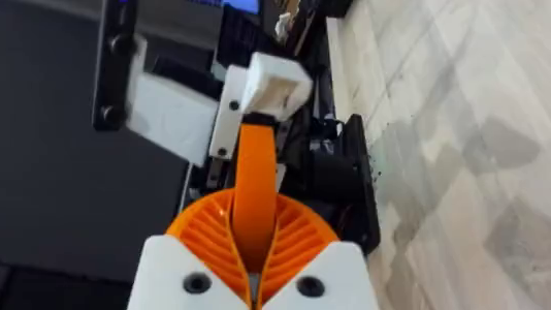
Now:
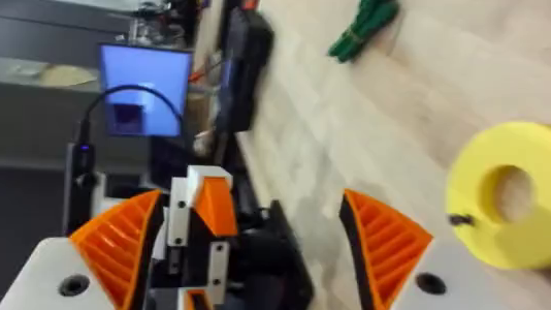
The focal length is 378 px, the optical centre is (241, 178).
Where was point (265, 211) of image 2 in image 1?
[340, 125]
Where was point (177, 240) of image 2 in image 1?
[221, 150]
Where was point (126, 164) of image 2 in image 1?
[198, 36]
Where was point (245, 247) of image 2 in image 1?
[306, 167]
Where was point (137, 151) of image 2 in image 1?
[212, 22]
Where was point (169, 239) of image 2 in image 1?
[211, 147]
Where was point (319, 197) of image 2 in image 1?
[420, 128]
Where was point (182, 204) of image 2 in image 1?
[234, 105]
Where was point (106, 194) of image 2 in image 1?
[145, 68]
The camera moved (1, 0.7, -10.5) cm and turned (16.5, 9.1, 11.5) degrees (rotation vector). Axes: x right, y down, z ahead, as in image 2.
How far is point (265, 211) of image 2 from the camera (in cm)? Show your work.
In image 1: (340, 125)
Lens distortion: small
Without the rotation = (340, 125) rotated by (-16.5, -9.1, -11.5) degrees = (276, 222)
Parallax in x = 276 − 265 = 11 px
Pixels from centre = 276 − 241 = 35 px
Depth = (focal length × move right − pixels from centre × move ahead) ÷ parallax = (378 × 1 − 35 × (-10.5)) ÷ 11 = (378 − (-367.5)) ÷ 11 = 745.5 ÷ 11 = 67.8 cm
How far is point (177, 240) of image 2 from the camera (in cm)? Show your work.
In image 1: (221, 150)
Lens distortion: small
Without the rotation = (221, 150) rotated by (-16.5, -9.1, -11.5) degrees = (164, 271)
Parallax in y = 271 − 240 = 31 px
Pixels from centre = 271 − 178 = 93 px
Depth = (focal length × move down − pixels from centre × move ahead) ÷ parallax = (378 × 0.7 − 93 × (-10.5)) ÷ 31 = (264.6 − (-976.5)) ÷ 31 = 1241.1 ÷ 31 = 40.0 cm
